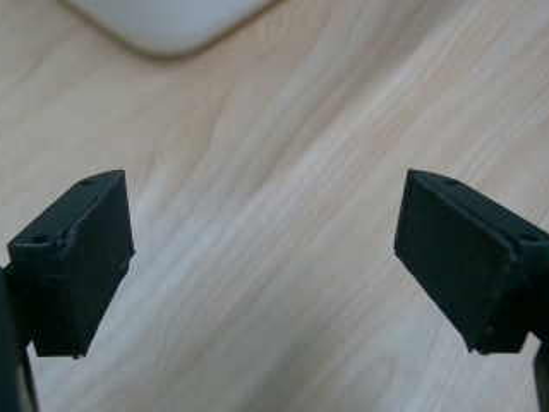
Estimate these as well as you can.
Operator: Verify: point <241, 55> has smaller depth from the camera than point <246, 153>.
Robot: no
